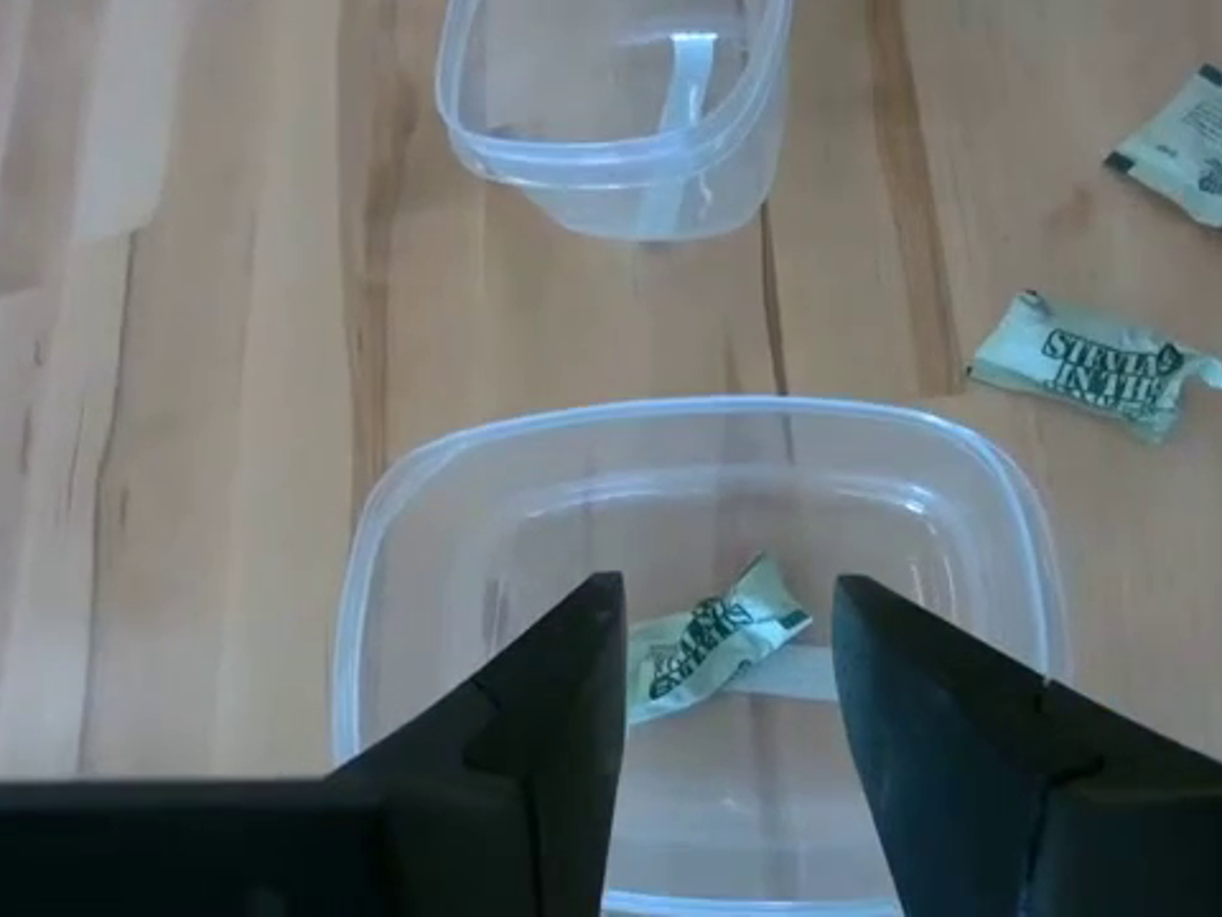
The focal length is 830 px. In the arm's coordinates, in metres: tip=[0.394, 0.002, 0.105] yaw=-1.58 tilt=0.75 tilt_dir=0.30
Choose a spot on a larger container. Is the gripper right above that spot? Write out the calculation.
Larger container: pixel (645, 487)
Spot straight below the gripper: (812, 680)
Error right in the image: about -0.039 m
Error up in the image: about 0.050 m
Image right, in the arm's axes = (cos(yaw), sin(yaw)) = (cos(-1.58), sin(-1.58)) = (-0.009, -1.000)
Image up, in the arm's axes = (-sin(yaw), cos(yaw)) = (1.000, -0.009)
Move = error right * image right + error up * image up = -0.039 * (-0.009, -1.000) + 0.050 * (1.000, -0.009) = (0.050, 0.039) m
New position = tip + move = (0.394, 0.002) + (0.050, 0.039) = (0.444, 0.041) m
Length of the move = sqrt(0.050^2 + 0.039^2) = 0.063 m
Lined up (within 0.02 m)? 0.063 >= 0.02, so no
